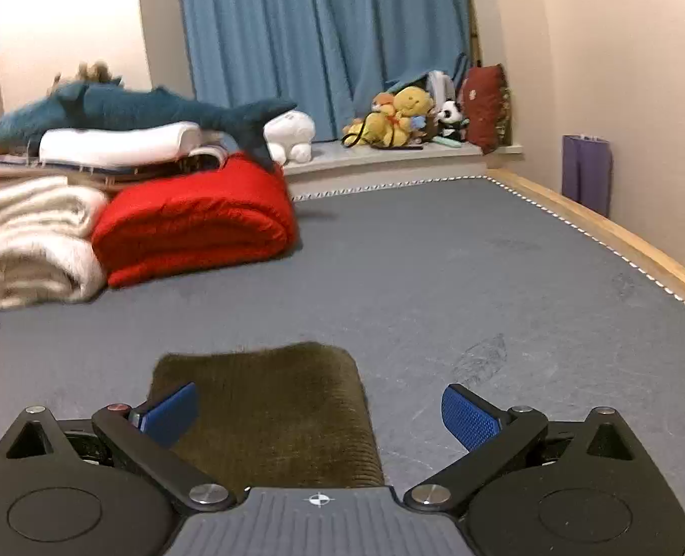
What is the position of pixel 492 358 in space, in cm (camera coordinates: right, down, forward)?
(24.7, 12.8, 57.4)

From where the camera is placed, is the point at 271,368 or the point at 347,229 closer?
the point at 271,368

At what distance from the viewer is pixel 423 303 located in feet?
2.46

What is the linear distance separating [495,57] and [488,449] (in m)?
1.85

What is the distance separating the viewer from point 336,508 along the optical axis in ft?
0.17

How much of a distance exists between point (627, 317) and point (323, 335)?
0.62 metres

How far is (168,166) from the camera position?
100.6cm

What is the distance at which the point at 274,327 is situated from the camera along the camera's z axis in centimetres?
74.6

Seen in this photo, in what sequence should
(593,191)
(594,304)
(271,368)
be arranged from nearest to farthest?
1. (271,368)
2. (594,304)
3. (593,191)

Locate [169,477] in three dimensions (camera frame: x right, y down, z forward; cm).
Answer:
(-3.3, 3.7, 5.8)

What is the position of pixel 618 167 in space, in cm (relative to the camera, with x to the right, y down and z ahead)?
(107.7, -44.7, 113.1)

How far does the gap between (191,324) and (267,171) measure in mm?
566

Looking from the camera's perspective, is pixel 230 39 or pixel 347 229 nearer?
pixel 347 229

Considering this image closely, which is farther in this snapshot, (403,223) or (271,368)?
(403,223)

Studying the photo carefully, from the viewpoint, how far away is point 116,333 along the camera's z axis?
79.8 centimetres

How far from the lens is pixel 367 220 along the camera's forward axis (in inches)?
48.57

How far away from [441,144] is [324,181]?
1.901 ft

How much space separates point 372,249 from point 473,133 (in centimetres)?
91.3

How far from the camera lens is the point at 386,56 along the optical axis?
1.93 m

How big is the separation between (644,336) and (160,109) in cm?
140.4

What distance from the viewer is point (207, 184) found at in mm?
969

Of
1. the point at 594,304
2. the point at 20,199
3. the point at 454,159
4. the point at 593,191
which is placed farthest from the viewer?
the point at 454,159

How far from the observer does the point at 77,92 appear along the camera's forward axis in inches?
36.45
